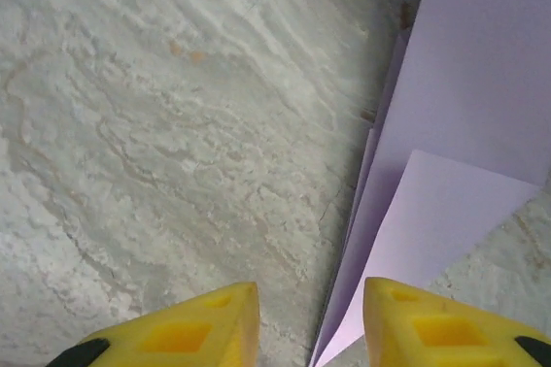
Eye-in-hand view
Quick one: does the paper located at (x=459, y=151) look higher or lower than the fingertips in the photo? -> higher
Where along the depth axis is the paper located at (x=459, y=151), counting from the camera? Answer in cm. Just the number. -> 16.4
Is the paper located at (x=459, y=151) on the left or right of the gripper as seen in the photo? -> right
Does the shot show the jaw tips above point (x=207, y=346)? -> yes
